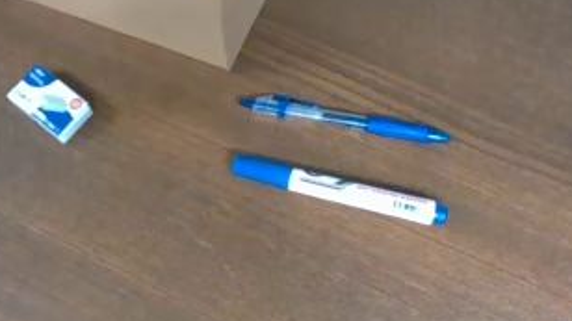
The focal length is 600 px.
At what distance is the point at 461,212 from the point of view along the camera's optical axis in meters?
0.396

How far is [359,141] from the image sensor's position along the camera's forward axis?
1.353 ft

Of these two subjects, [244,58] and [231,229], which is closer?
[231,229]

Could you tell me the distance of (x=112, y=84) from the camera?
1.395 feet

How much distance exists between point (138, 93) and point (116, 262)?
11.9cm

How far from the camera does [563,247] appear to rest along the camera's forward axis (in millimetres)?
389

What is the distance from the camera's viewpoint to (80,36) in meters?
0.439

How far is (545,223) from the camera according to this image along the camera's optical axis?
1.294 feet

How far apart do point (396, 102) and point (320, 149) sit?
0.211ft

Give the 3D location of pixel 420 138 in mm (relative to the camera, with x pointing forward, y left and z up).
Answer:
(406, -89, 15)

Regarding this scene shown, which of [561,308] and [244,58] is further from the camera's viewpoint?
[244,58]

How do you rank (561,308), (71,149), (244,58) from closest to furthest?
(561,308), (71,149), (244,58)

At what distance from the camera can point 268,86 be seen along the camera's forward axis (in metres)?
0.427

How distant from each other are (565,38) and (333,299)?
25.9 centimetres

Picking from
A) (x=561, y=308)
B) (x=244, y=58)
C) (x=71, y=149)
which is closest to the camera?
(x=561, y=308)

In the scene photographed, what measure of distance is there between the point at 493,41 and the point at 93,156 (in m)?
0.297

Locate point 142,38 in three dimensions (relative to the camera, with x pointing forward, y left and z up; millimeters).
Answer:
(438, 106, 91)

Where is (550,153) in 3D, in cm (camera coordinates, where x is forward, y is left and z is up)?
(41.2, -17.8, 0.5)

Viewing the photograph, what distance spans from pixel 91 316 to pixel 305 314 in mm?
130

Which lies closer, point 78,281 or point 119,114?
point 78,281

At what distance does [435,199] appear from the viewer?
0.399m

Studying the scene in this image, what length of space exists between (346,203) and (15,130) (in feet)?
0.760

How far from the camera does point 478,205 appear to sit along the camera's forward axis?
398 millimetres
